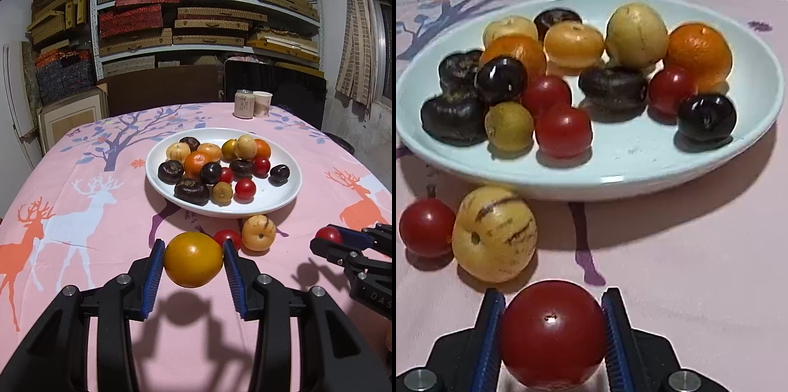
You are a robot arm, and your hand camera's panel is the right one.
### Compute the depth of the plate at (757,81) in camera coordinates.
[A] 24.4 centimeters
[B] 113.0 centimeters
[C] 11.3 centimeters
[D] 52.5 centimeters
A

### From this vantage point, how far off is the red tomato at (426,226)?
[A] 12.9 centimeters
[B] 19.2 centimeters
B

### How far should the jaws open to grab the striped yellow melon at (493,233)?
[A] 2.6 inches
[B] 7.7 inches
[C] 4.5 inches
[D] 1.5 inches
D

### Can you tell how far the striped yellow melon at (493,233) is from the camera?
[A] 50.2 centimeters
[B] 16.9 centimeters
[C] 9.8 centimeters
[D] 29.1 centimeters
B

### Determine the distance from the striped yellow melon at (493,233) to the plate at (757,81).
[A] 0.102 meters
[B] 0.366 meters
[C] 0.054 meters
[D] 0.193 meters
D

